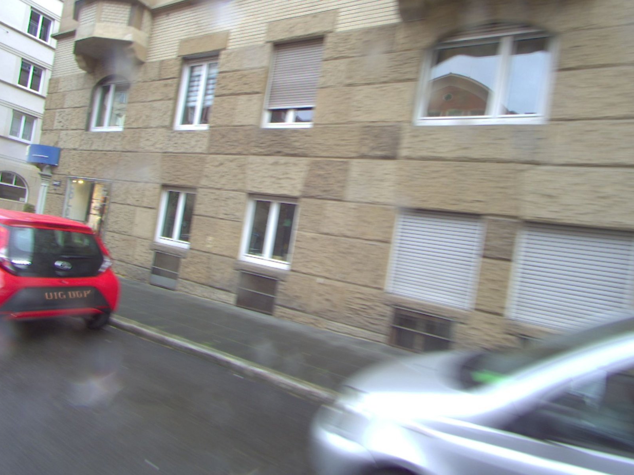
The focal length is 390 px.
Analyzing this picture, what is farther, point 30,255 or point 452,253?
point 452,253

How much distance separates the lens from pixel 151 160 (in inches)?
402

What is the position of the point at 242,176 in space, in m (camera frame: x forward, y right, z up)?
(8.50, -1.60, 1.26)

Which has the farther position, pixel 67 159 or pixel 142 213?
pixel 67 159

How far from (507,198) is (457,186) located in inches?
29.2

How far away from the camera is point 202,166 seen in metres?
9.17

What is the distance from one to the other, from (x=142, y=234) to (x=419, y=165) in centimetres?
721

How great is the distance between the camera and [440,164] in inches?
246

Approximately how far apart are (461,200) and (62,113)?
13.0m

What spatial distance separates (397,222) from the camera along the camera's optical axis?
21.6 feet

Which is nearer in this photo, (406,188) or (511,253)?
(511,253)

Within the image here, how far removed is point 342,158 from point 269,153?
5.71ft

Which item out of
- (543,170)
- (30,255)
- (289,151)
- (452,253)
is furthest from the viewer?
(289,151)

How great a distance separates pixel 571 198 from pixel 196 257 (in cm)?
730

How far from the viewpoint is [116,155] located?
1109 cm

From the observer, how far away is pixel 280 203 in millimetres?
8044

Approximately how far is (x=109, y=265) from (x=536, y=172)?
20.0 ft

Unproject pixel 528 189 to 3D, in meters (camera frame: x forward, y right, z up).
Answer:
(5.53, 3.02, 0.66)

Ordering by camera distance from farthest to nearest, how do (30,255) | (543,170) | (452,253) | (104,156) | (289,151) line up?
(104,156) > (289,151) > (452,253) > (543,170) > (30,255)

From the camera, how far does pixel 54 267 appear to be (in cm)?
477

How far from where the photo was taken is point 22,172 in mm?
26065

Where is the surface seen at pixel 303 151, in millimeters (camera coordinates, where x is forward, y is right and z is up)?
(7710, -265, 1611)

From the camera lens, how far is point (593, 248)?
5139 mm
